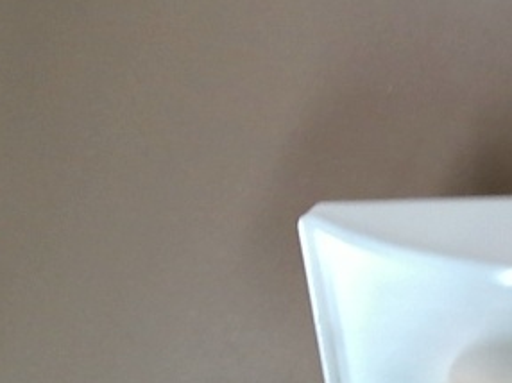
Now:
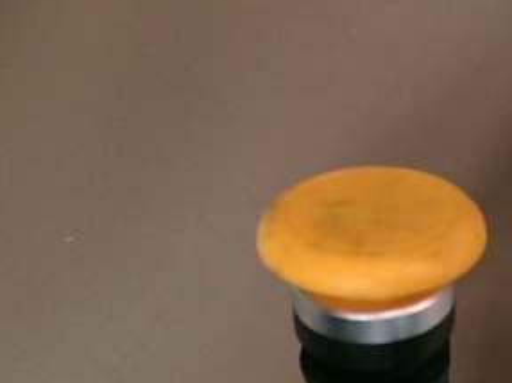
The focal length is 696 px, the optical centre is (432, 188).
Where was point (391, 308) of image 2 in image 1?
moved
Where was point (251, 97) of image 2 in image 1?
out of view
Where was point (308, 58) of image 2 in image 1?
out of view
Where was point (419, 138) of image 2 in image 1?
out of view
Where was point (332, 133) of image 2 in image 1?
out of view
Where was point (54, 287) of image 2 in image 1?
out of view
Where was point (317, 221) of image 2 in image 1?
moved
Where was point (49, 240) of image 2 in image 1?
out of view
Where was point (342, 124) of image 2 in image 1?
out of view
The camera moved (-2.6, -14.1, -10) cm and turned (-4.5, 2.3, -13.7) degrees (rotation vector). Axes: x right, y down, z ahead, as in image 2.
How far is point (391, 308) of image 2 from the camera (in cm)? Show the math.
In image 1: it moved, so can't triangulate
Depth: about 11.8 cm
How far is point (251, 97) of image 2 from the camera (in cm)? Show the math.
In image 1: out of view, so can't triangulate
Depth: about 51.4 cm
